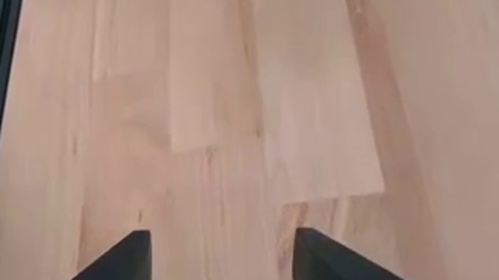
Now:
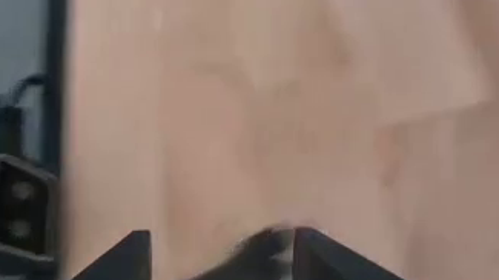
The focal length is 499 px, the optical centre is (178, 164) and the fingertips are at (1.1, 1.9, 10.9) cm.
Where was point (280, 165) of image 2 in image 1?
[189, 233]
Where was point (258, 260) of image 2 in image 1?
out of view
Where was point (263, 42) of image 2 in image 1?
[188, 104]
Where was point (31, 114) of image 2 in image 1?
out of view
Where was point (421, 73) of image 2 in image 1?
[329, 157]
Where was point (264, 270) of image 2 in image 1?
out of view
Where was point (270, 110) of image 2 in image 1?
[186, 172]
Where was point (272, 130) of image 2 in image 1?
[186, 195]
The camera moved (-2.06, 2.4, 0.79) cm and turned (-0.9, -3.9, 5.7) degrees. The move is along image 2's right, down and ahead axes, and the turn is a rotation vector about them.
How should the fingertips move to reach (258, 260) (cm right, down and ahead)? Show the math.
Match in image 1: out of view, so can't triangulate
Depth: about 19.3 cm
Right of the camera = (x - centre x) * depth / focal length = (258 - 178) * 19.3 / 499 = 3.1 cm
Down from the camera = (y - centre y) * depth / focal length = (260 - 164) * 19.3 / 499 = 3.7 cm
From the fingertips = (right, down, depth) - fingertips = (3.1, 3.7, 19.3) - (1.1, 1.9, 10.9) = (2.0, 1.8, 8.4) cm
Is that point where the fingertips would close? no
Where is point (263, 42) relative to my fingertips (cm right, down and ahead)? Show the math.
Match in image 1: (188, 104)
Lens distortion: small
Without the rotation = (188, 104) rotated by (0.9, 3.9, -5.7) degrees = (216, 93)
Shift in y = 93 - 42 = 51 px
Pixels from centre = 93 - 164 = -71 px
Depth = (focal length * move down - pixels from centre * move ahead) / shift = (499 * 2.4 - (-71) * 0.79) / 51 = (1197.6 - (-56.09)) / 51 = 1253.69 / 51 = 24.6 cm
Right of the camera = (x - centre x) * depth / focal length = (263 - 178) * 24.6 / 499 = 4.2 cm
Down from the camera = (y - centre y) * depth / focal length = (42 - 164) * 24.6 / 499 = -6.0 cm
From the fingertips = (right, down, depth) - fingertips = (4.2, -6.0, 24.6) - (1.1, 1.9, 10.9) = (3.1, -7.9, 13.7) cm
Is that point where the fingertips would close? no
